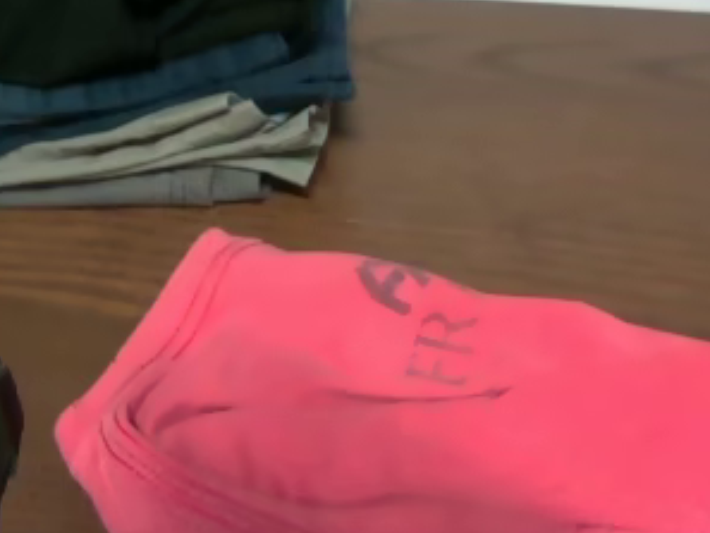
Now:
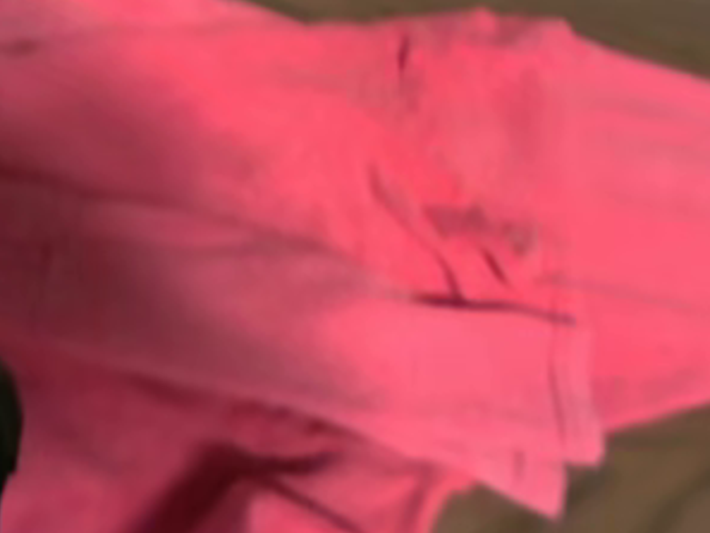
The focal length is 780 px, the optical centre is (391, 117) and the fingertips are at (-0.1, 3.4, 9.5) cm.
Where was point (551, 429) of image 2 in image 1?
out of view
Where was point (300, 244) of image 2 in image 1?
out of view
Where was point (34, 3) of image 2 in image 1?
[496, 356]
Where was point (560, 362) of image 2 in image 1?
out of view
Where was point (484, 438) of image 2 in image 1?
out of view
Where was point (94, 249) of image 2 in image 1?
out of view
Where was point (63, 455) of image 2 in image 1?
out of view
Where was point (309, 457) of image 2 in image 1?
out of view
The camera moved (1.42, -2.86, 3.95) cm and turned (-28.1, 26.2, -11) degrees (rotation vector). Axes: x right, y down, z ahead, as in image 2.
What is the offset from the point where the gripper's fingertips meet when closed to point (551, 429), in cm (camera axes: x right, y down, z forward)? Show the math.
In image 1: out of view, so can't triangulate
Estimated depth ~ 26.9 cm
Right of the camera = (x - centre x) * depth / focal length = (551 - 391) * 26.9 / 780 = 5.5 cm
Down from the camera = (y - centre y) * depth / focal length = (429 - 117) * 26.9 / 780 = 10.8 cm
From the fingertips = (right, down, depth) - fingertips = (5.5, 10.8, 26.9) - (-0.1, 3.4, 9.5) = (5.6, 7.4, 17.4) cm
Would the fingertips close on that exact spot? no
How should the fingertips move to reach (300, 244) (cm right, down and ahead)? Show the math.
In image 1: out of view, so can't triangulate
Estimated depth ~ 26.2 cm
Right of the camera = (x - centre x) * depth / focal length = (300 - 391) * 26.2 / 780 = -3.1 cm
Down from the camera = (y - centre y) * depth / focal length = (244 - 117) * 26.2 / 780 = 4.3 cm
From the fingertips = (right, down, depth) - fingertips = (-3.1, 4.3, 26.2) - (-0.1, 3.4, 9.5) = (-3.0, 0.9, 16.7) cm
Would the fingertips close on that exact spot? no
